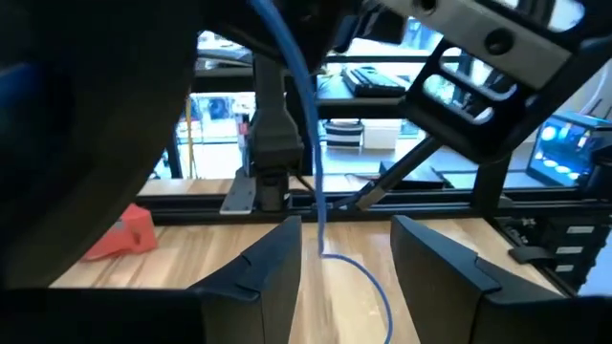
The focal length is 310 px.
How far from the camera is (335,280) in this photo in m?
0.392

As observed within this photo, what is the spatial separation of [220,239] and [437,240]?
432 millimetres

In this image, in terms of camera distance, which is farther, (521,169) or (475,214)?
(521,169)

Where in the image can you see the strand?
(318, 182)

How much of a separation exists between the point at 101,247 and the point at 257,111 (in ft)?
0.925

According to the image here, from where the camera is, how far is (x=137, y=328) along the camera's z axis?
37mm

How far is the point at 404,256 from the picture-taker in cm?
8.6

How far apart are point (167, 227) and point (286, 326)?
0.475 metres

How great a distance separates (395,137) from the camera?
309.0 centimetres

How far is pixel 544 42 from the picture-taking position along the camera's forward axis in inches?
2.79

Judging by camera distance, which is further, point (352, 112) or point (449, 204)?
point (352, 112)

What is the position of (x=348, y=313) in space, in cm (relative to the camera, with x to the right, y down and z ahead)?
(4.5, 15.6, 34.6)

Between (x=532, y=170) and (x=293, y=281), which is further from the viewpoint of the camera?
(x=532, y=170)

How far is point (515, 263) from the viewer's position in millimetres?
421

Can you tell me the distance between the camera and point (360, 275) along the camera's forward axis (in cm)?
40.2

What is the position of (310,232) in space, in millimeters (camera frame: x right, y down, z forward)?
(2, 91, 489)

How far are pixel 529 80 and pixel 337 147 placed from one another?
3.060 metres

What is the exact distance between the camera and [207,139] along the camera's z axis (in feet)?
10.895
